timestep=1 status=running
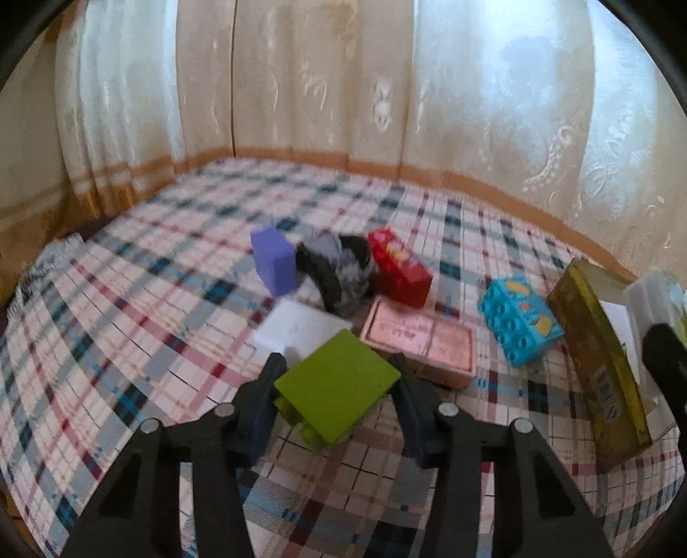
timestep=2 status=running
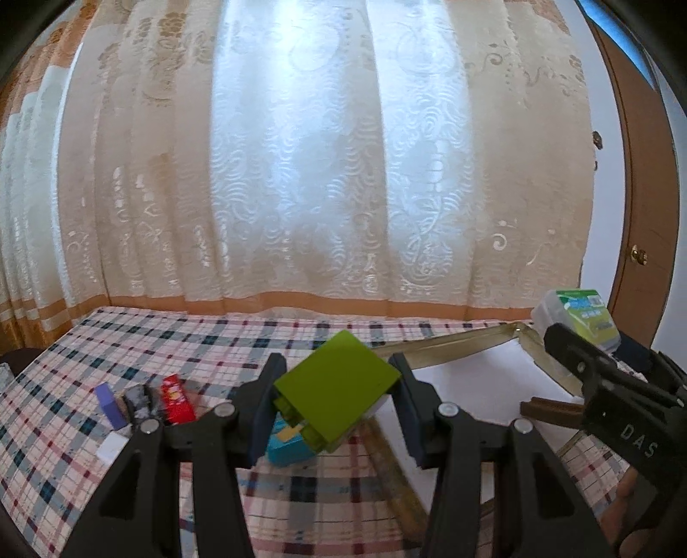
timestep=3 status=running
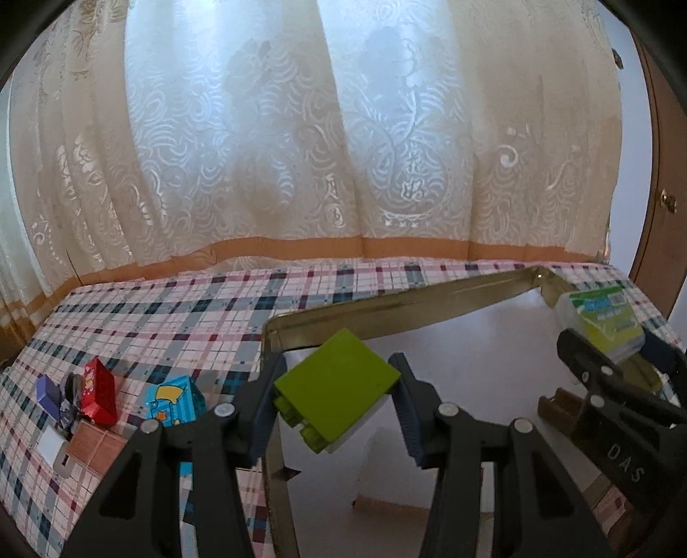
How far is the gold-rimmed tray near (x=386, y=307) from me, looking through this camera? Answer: 203 millimeters
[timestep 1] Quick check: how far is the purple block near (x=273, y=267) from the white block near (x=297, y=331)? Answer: 49 millimeters
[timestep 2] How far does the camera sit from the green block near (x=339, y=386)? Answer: 91 millimeters
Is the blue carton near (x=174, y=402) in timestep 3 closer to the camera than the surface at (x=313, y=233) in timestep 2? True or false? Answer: true
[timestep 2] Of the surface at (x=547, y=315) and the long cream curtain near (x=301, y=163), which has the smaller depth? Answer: the surface at (x=547, y=315)
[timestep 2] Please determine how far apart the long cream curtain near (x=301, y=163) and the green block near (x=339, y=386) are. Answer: 369 millimeters
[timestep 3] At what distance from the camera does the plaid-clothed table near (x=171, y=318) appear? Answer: 271 millimeters
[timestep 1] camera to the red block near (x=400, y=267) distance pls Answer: 171 millimeters
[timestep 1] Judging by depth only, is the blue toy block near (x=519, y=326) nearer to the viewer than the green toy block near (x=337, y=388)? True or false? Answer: false
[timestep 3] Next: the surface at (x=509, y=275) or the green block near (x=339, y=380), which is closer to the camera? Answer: the green block near (x=339, y=380)
